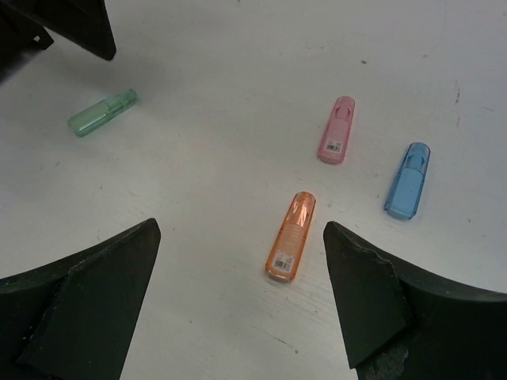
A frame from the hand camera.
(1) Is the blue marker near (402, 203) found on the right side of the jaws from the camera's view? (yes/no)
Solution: yes
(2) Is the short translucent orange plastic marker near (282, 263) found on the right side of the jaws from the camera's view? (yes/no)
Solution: yes
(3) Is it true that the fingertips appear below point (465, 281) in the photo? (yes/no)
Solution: no
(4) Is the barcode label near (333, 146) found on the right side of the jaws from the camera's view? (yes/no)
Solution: yes
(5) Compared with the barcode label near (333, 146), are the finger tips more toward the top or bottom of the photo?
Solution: bottom
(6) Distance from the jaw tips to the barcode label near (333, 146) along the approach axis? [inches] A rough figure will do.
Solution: 6 inches
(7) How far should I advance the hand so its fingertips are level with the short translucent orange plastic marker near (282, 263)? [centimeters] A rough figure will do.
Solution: 4 centimeters
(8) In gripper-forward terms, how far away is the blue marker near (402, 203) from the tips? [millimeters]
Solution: 89 millimeters
